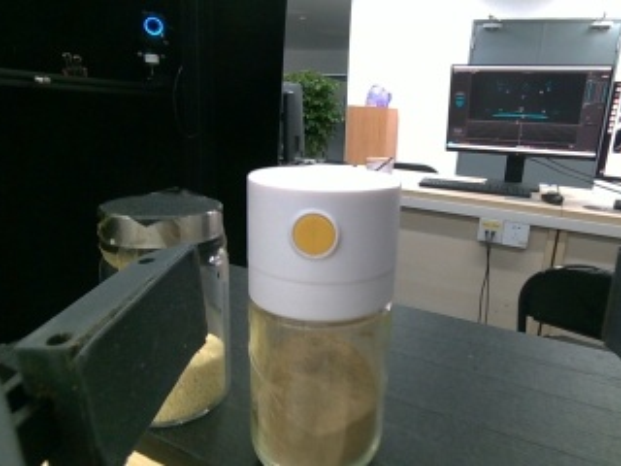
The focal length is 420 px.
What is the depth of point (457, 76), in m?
1.733
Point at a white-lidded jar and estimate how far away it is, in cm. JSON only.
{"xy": [323, 208], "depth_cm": 13.8}
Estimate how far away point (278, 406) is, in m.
0.164
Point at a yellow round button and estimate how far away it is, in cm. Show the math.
Position in the image: (313, 232)
Edges: (294, 234), (336, 234)
Apparent span = 336 - 294 = 42 px
Physical span ~ 1.4 cm
Depth = focal length * physical span / apparent span = 420 * 1.4 / 42 = 14.0 cm
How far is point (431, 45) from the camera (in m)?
4.402
